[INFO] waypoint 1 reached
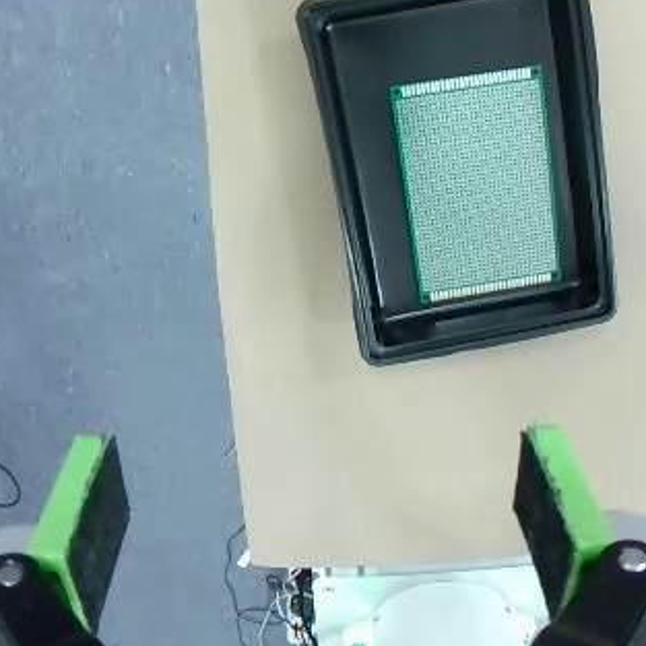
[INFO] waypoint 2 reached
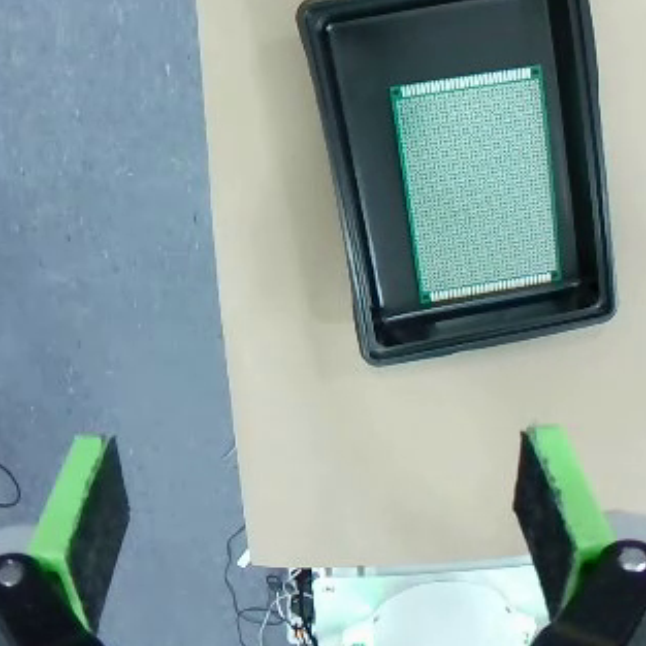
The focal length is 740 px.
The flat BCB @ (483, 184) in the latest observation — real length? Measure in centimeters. 11.9
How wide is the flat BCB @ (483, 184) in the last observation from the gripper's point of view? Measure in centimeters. 8.0
